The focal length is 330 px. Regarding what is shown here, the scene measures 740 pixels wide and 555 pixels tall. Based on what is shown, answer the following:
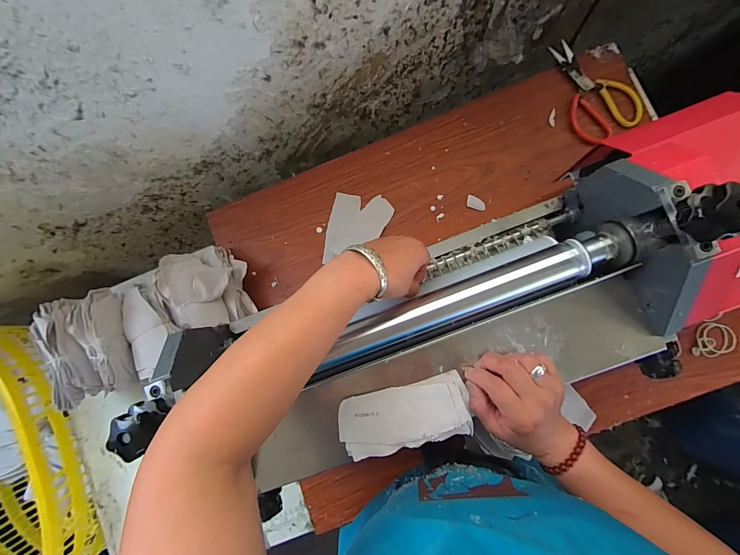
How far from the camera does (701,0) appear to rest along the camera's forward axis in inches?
33.26

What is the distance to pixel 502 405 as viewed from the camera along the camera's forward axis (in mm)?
331

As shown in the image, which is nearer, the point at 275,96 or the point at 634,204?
the point at 634,204

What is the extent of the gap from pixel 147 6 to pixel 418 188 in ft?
1.407

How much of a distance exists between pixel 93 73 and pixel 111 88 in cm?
2.8

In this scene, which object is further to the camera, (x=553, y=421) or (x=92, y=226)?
(x=92, y=226)

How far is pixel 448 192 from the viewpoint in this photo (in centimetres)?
59.4

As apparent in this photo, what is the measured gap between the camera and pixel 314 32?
0.463 meters

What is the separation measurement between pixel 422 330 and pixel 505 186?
367 millimetres

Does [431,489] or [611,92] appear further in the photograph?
[611,92]

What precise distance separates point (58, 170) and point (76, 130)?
0.335 feet

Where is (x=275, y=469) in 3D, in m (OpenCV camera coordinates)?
(-0.118, 0.241, 0.413)

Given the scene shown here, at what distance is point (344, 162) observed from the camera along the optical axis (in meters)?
0.622

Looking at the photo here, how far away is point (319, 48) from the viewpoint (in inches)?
19.38

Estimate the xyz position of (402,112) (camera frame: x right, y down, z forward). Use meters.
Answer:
(0.075, -0.377, 0.754)

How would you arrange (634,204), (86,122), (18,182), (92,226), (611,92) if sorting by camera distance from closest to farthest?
(634,204), (86,122), (18,182), (611,92), (92,226)

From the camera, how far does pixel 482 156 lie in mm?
595

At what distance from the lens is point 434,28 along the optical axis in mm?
552

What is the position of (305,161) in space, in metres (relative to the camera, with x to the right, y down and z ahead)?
(-0.153, -0.276, 0.781)

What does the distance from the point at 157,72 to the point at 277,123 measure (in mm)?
217

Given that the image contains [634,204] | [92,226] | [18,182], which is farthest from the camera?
[92,226]

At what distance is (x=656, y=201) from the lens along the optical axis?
0.303 m

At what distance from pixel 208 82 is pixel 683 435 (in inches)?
63.03
